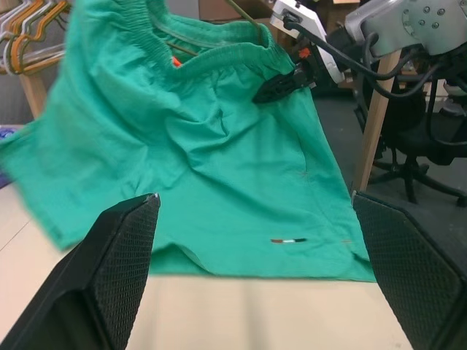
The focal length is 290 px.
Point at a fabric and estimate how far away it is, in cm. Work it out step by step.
Location: (244, 173)
Opposite edges: (20, 131), (326, 143)
Size in the image = √((326 − 20)² + (143 − 131)²) = 306 px
Actual size ≈ 39.1 cm
Depth = focal length × actual size / size in the image = 290 × 39.1 / 306 = 37.1 cm
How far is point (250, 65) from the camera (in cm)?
35.4
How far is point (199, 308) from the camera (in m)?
0.223
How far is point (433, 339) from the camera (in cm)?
6.4
